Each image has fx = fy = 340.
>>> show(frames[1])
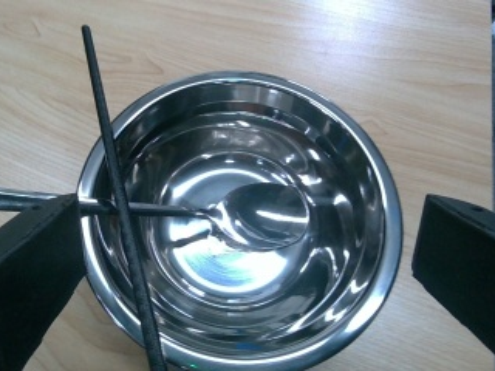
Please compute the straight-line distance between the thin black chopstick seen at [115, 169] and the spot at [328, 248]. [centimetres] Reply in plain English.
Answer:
In the real scene, the thin black chopstick seen at [115, 169] and the spot at [328, 248] are separated by 10.5 centimeters, point to point.
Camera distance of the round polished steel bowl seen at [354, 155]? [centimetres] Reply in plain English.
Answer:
The camera is separated from the round polished steel bowl seen at [354, 155] by 16.3 centimeters.
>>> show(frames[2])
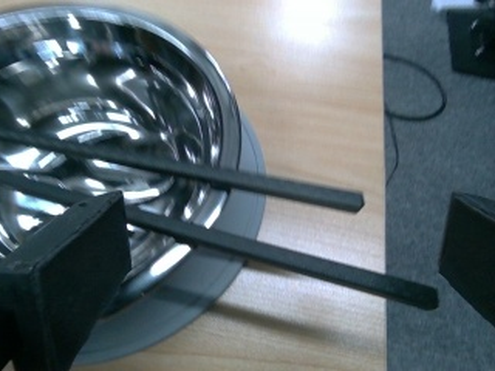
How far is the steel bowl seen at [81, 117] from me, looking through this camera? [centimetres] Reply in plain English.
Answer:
The depth of the steel bowl seen at [81, 117] is 16.7 centimeters.
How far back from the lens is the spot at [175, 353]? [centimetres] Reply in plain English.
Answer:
From the lens, the spot at [175, 353] is about 13.6 centimeters away.
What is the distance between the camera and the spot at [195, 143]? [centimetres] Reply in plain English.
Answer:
The z-distance from the camera to the spot at [195, 143] is 14.9 centimeters.
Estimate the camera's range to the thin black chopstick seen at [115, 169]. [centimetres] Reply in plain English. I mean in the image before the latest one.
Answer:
The scene depth at the thin black chopstick seen at [115, 169] is 13.5 centimeters.
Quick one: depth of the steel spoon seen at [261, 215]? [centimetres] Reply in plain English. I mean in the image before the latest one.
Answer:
By my estimate, the steel spoon seen at [261, 215] is 17.3 centimeters from the camera.
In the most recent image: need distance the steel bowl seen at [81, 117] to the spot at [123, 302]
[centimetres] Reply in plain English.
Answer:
The direct distance between the steel bowl seen at [81, 117] and the spot at [123, 302] works out to 11.1 centimeters.
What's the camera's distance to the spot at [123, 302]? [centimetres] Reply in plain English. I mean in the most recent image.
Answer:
Relative to the camera, the spot at [123, 302] sits at a depth of 9.1 centimeters.
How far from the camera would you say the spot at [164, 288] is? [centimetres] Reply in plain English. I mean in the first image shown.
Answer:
The spot at [164, 288] sits 15.3 centimeters from the camera.
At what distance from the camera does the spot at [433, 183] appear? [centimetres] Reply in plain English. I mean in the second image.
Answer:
Looking through the camera, the spot at [433, 183] is about 93.0 centimeters away.
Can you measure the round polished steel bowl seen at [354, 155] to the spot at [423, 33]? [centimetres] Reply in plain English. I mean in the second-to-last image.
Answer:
The spot at [423, 33] lies at a distance from the round polished steel bowl seen at [354, 155] of about 17.8 centimeters.
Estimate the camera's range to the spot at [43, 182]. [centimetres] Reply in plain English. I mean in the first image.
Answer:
The spot at [43, 182] lies at roughly 18.6 centimeters from the camera.
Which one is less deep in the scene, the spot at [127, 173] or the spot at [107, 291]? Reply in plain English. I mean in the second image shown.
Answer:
Between the spot at [127, 173] and the spot at [107, 291], the one closer to the camera is the spot at [107, 291].
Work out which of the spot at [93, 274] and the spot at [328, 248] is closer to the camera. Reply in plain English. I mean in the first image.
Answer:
In the comparison between the spot at [93, 274] and the spot at [328, 248], the closer to the camera is the spot at [93, 274].
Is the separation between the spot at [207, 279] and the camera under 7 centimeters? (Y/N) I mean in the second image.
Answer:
N
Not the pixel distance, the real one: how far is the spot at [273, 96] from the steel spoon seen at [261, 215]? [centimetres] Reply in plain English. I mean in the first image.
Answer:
The direct distance between the spot at [273, 96] and the steel spoon seen at [261, 215] works out to 6.1 centimeters.
